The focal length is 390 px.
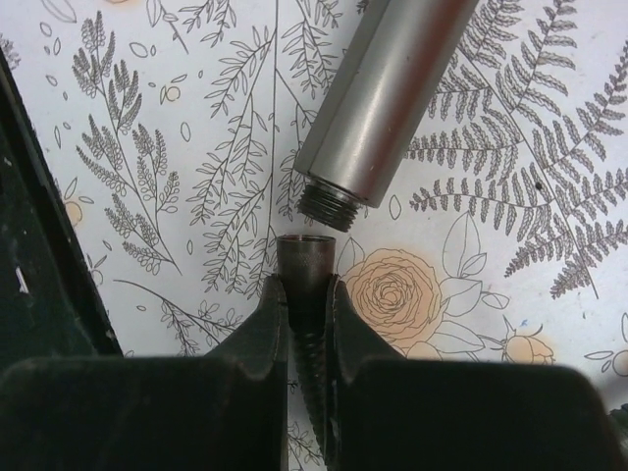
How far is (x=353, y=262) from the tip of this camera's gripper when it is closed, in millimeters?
20

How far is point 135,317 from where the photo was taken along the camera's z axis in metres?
0.16

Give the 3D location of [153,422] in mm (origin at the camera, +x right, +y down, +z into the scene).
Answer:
(-13, 15, 31)

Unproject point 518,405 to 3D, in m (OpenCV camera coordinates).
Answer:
(0.017, 0.014, 0.032)

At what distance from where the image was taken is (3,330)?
0.17 m

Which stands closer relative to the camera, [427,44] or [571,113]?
[427,44]

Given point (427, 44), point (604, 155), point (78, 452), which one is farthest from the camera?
point (604, 155)

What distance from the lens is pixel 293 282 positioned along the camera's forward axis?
0.13m

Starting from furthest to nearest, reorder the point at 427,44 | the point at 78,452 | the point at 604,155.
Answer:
the point at 604,155 → the point at 427,44 → the point at 78,452

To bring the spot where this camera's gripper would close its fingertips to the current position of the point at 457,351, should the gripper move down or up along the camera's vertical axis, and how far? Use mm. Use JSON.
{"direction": "down", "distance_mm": 25}

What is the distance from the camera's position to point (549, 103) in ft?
0.47

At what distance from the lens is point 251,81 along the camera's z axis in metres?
0.15

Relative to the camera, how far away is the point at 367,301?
0.501 ft

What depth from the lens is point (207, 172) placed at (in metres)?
0.16

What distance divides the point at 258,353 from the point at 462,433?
0.181 feet

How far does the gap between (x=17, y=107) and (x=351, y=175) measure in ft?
0.49

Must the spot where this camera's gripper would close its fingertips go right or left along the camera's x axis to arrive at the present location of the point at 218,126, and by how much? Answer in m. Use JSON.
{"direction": "left", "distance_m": 0.038}

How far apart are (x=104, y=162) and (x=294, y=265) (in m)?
0.10

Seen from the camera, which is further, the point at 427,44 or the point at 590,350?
the point at 590,350

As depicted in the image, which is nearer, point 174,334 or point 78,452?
point 78,452

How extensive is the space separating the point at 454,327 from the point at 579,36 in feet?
0.39

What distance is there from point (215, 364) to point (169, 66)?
0.16 m

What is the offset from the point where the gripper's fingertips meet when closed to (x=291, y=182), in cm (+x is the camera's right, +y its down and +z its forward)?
(-0.8, -4.2, 0.5)

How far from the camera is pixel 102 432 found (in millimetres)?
31

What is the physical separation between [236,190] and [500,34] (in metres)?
0.12

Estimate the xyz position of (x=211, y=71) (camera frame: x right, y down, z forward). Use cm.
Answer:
(-4.2, -6.8, 15.5)

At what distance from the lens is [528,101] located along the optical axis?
144 mm
